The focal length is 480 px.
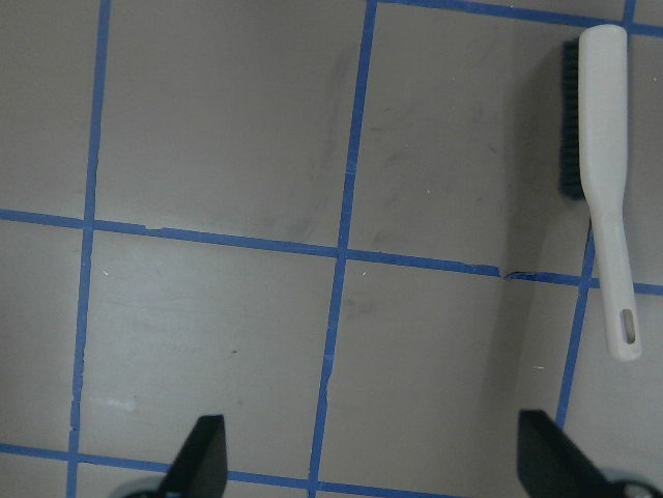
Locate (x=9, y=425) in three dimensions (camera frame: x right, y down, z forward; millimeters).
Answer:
(-332, 182, 480)

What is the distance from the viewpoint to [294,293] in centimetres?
46.5

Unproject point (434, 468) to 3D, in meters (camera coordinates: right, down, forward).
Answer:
(0.098, 0.225, 0.485)

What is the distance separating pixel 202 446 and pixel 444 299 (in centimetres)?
36.9

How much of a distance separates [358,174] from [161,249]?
0.20 m

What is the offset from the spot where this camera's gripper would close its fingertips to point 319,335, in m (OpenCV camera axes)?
(-0.029, 0.028, 0.310)

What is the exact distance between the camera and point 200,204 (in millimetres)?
455

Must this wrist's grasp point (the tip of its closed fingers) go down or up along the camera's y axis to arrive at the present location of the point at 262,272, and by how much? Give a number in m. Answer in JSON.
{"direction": "up", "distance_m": 0.034}

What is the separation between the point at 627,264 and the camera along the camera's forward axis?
15.50 inches

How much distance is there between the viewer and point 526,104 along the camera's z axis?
17.52 inches

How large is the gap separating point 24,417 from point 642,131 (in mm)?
665

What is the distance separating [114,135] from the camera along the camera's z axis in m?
0.45

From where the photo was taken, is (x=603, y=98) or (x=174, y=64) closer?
(x=603, y=98)

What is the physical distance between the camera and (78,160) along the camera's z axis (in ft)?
1.48

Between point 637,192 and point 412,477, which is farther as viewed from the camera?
point 412,477

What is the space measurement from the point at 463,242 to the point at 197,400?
305 millimetres

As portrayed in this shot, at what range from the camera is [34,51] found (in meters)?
0.44

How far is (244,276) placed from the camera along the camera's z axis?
463mm

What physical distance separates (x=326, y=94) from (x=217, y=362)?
279 mm

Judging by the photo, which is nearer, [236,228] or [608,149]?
[608,149]

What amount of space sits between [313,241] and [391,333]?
11.8 centimetres

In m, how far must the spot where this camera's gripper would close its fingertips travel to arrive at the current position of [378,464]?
0.36

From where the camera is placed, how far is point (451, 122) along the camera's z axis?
1.467 feet

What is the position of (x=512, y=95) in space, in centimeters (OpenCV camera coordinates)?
(16.2, -13.9, 44.4)

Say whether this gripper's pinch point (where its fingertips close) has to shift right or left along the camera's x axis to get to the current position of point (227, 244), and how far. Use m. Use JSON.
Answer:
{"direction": "left", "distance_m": 0.117}
